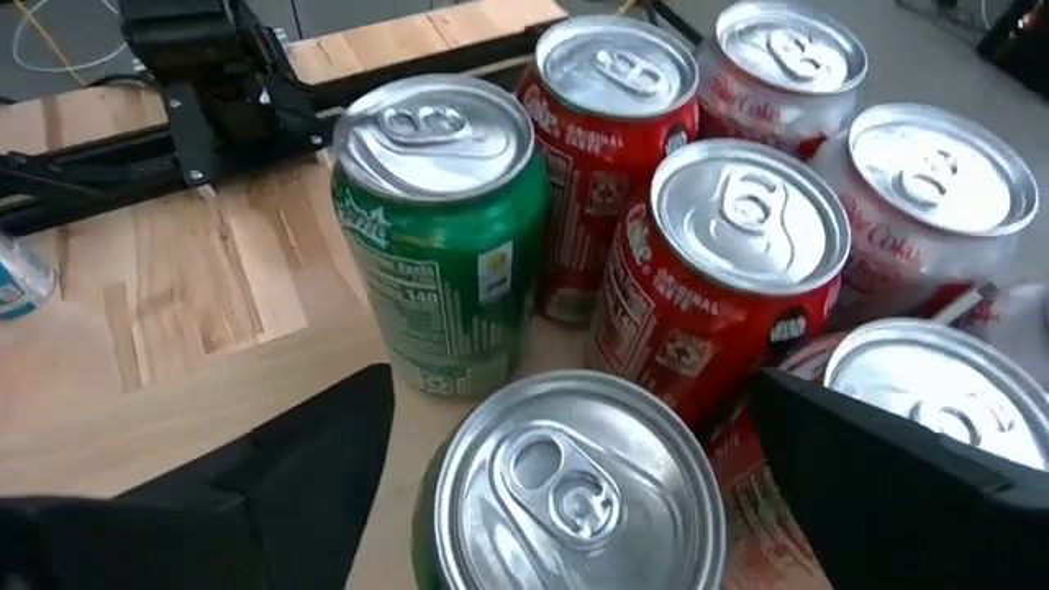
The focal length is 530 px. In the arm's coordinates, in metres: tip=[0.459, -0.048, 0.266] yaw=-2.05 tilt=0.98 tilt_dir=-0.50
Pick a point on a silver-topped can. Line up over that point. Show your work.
Silver-topped can: pixel (564, 476)
Where the gripper would land: (585, 386)
Offset right in the image ≈ -0.004 m
Offset up in the image ≈ -0.018 m
Image right, in the arm's axes = (cos(yaw), sin(yaw)) = (cos(-2.05), sin(-2.05)) = (-0.461, -0.887)
Image up, in the arm's axes = (-sin(yaw), cos(yaw)) = (0.887, -0.461)
Move = offset right × image right + offset up × image up = -0.004 × (-0.461, -0.887) + (-0.018) × (0.887, -0.461) = (-0.014, 0.012) m
Goal = tip + move = (0.459, -0.048) + (-0.014, 0.012) = (0.445, -0.036) m
Distance to move = √((-0.014)² + 0.012²) = 0.018 m
Already lined up (within 0.02 m)? 0.018 < 0.02, so yes
